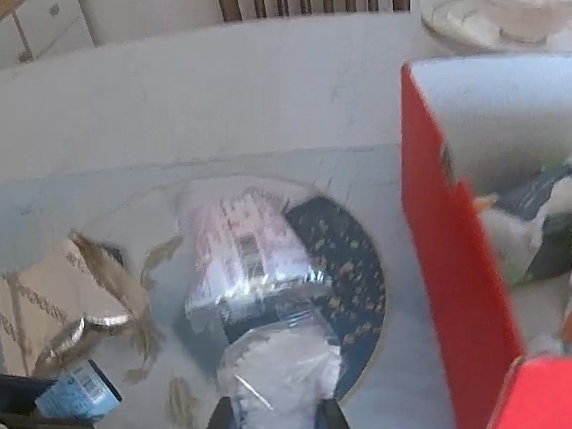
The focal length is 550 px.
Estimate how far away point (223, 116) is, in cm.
49.6
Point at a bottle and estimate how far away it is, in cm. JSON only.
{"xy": [76, 391], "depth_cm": 21.7}
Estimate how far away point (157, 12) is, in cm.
125.5
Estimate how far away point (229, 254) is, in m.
0.309
